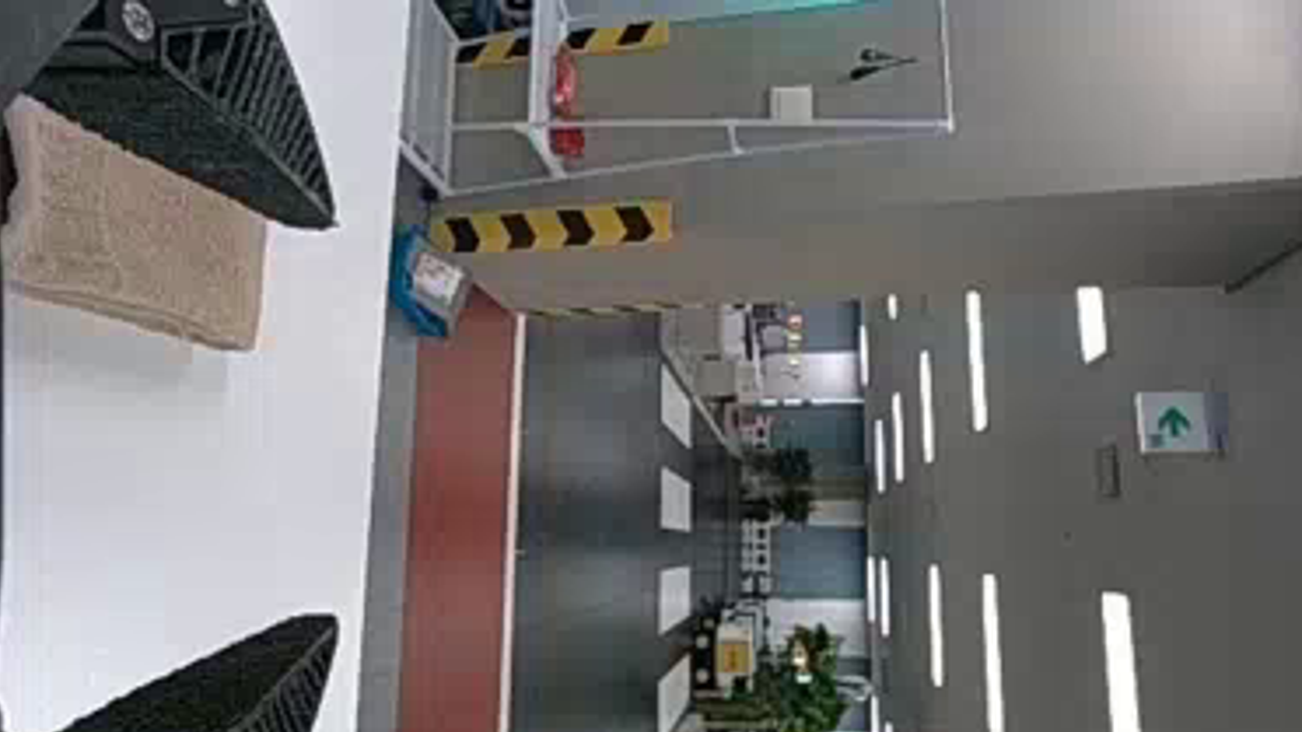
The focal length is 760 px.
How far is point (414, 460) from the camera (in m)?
2.378
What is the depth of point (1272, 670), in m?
2.487
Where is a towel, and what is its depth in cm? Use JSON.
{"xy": [134, 246], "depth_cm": 37.4}
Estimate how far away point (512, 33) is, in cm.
253.1
